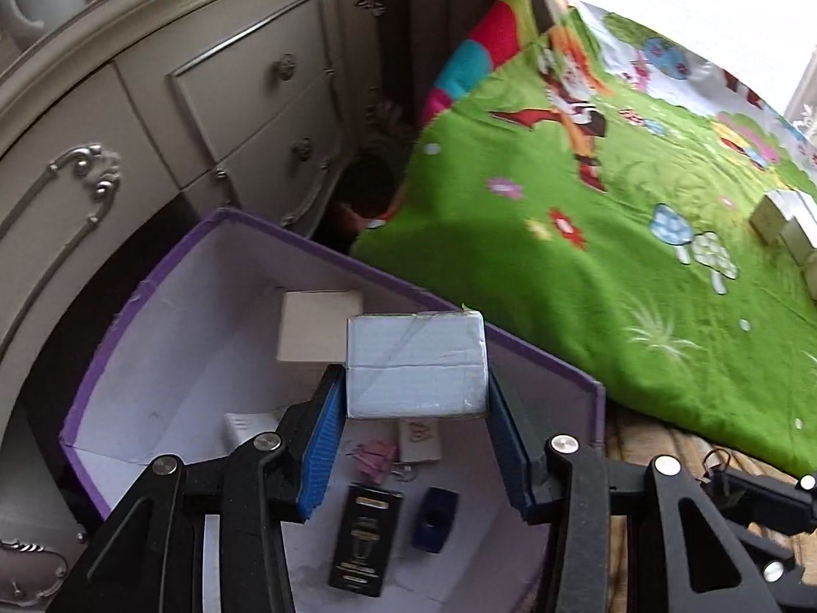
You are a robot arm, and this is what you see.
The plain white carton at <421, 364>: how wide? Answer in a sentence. For the plain white carton at <421, 364>, the width is 1.7 inches.
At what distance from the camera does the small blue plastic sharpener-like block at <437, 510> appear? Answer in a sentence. Along the camera's viewing axis, the small blue plastic sharpener-like block at <437, 510> is 8.6 inches out.
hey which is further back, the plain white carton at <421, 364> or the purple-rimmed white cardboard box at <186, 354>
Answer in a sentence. Of the plain white carton at <421, 364> and the purple-rimmed white cardboard box at <186, 354>, the more remote from the camera is the purple-rimmed white cardboard box.
